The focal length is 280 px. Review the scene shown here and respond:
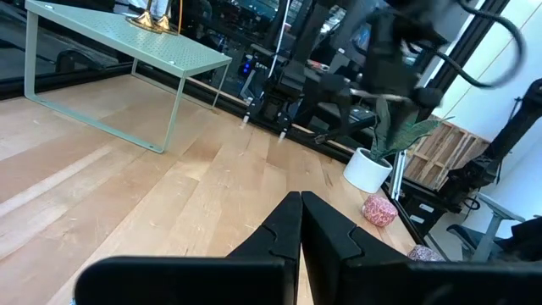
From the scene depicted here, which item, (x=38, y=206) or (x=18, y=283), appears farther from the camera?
(x=38, y=206)

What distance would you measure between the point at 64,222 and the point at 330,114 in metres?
0.968

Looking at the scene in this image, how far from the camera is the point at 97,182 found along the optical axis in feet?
1.039

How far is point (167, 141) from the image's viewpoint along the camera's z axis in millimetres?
426

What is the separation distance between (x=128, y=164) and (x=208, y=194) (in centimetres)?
11.4

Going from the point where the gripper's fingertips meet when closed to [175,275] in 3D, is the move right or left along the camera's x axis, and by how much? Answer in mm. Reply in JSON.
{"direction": "left", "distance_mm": 23}

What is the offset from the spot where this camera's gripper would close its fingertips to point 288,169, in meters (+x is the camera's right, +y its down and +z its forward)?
(0.021, 0.010, 0.472)

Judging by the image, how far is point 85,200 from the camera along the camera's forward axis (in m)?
0.286

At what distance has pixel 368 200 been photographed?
53.7 cm

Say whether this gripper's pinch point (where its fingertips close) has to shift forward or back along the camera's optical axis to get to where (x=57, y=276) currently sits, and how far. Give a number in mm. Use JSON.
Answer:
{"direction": "forward", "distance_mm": 102}

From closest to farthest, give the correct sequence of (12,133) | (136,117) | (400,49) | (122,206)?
1. (122,206)
2. (12,133)
3. (400,49)
4. (136,117)

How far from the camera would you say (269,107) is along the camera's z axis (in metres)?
0.728

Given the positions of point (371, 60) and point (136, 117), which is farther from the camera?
point (136, 117)

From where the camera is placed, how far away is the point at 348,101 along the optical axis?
432mm

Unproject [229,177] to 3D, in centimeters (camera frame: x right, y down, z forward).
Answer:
(-7.1, 3.6, 45.0)

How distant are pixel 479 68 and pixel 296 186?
61.90 inches

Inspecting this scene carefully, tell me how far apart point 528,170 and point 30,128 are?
7.821ft

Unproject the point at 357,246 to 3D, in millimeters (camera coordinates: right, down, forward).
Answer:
(19, 21, 63)

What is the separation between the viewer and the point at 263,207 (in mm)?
417

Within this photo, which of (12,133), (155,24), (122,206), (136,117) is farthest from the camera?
(155,24)

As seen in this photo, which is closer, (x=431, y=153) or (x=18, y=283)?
(x=18, y=283)

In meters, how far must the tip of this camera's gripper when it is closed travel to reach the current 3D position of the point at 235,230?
0.254

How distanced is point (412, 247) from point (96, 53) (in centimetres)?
75.6

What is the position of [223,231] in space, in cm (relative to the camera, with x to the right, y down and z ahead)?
(-6.0, 9.3, 33.4)

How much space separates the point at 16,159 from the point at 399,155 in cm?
70.0

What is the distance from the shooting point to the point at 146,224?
29.4cm

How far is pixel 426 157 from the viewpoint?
181.6 centimetres
